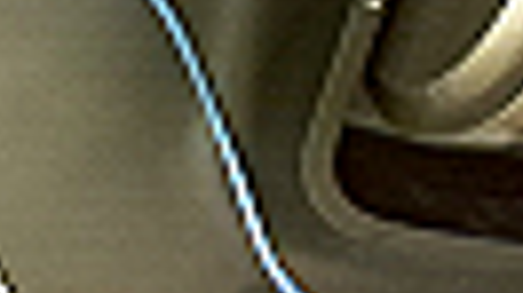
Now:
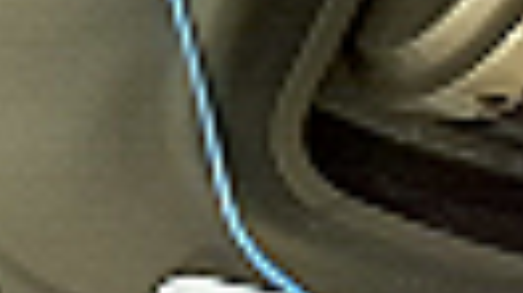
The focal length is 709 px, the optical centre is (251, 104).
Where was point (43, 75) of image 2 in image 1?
[67, 149]
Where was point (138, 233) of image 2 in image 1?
[183, 282]
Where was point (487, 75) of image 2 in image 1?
out of view
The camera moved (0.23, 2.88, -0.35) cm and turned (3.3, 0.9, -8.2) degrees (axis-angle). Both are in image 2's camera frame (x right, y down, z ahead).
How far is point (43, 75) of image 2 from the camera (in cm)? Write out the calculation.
Same point in image 1: (67, 149)
Lens distortion: small
Without the rotation = (67, 149) rotated by (-3.3, -0.9, 8.2) degrees = (47, 163)
Parallax in y = 163 - 75 = 88 px
Pixels from centre = 163 - 104 = 59 px
Depth = (focal length * move down - pixels from centre * move ahead) / parallax = (709 * 2.88 - 59 * (-0.35)) / 88 = (2041.92 - (-20.65)) / 88 = 2062.57 / 88 = 23.4 cm
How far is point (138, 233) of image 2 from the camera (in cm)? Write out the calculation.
Same point in image 1: (183, 282)
Lens distortion: small
Without the rotation = (183, 282) rotated by (-3.3, -0.9, 8.2) degrees = (142, 314)
Parallax in y = 314 - 233 = 81 px
Pixels from centre = 314 - 104 = 210 px
Depth = (focal length * move down - pixels from centre * move ahead) / parallax = (709 * 2.88 - 210 * (-0.35)) / 81 = (2041.92 - (-73.5)) / 81 = 2115.42 / 81 = 26.1 cm
